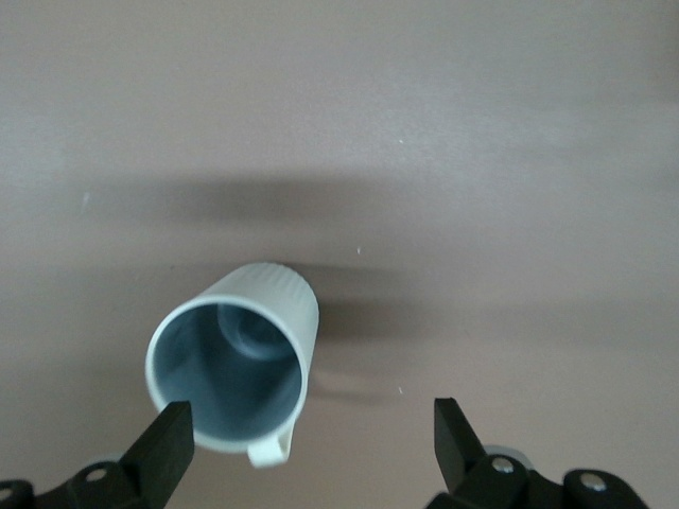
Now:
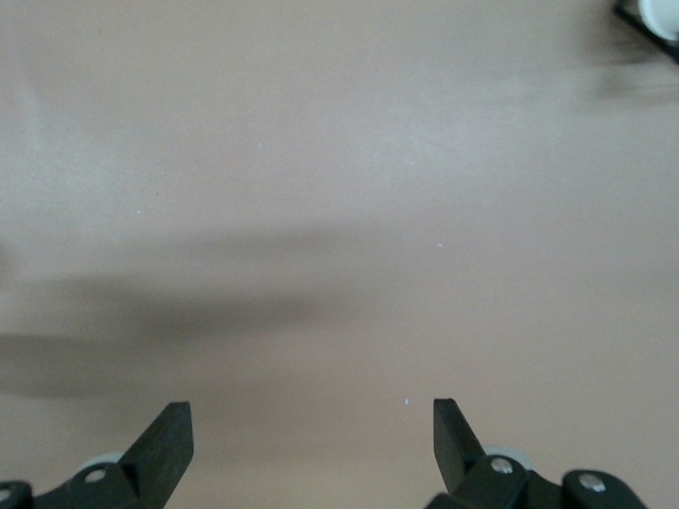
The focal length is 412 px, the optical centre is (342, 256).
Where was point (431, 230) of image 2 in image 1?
[378, 365]
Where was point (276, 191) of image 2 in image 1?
[113, 280]
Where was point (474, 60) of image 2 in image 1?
[476, 77]
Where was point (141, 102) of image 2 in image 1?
out of view
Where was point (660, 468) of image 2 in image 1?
out of view
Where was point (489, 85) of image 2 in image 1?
[499, 125]
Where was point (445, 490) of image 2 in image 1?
on the gripper
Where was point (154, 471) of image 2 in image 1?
on the gripper
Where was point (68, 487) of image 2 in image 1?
on the gripper
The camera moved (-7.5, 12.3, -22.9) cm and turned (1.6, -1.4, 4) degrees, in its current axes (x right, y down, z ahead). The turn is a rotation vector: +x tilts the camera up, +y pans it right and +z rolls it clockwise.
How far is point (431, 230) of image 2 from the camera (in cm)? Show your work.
Same point in image 1: (378, 365)
Lens distortion: small
Corrected for the turn = (378, 365) rotated by (-1.6, 1.4, -4) degrees = (396, 375)
Disparity in y = 375 - 230 = 145 px
Pixels from centre = 375 - 256 = 119 px
Depth = (focal length · move down - pixels from centre · move ahead) / disparity = (412 · 12.3 - 119 · (-22.9)) / 145 = (5067.6 - (-2725.1)) / 145 = 7792.7 / 145 = 53.7 cm
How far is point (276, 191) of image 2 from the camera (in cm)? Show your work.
Same point in image 1: (113, 280)
Lens distortion: small
Corrected for the turn = (113, 280) rotated by (-1.6, 1.4, -4) degrees = (128, 307)
Disparity in x = 128 - 276 = -148 px
Pixels from centre = 128 - 342 = -214 px
Depth = (focal length · move right - pixels from centre · move ahead) / disparity = (412 · (-7.5) - (-214) · (-22.9)) / (-148) = (-3090 - 4900.6) / (-148) = -7990.6 / (-148) = 54.0 cm
